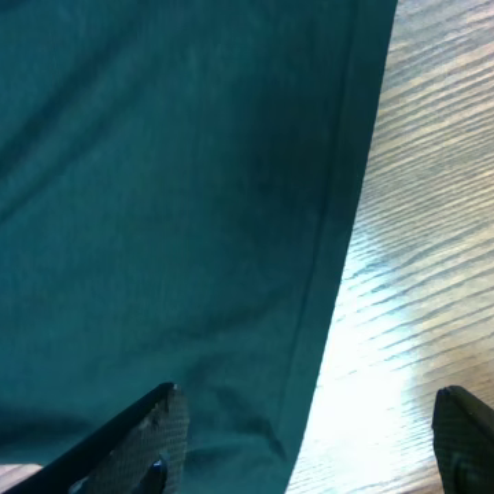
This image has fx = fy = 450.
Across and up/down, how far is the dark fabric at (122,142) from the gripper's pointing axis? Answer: 8.7 centimeters to the left, 2.9 centimeters up.
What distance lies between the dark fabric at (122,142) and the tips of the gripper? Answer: 16.2 centimeters.
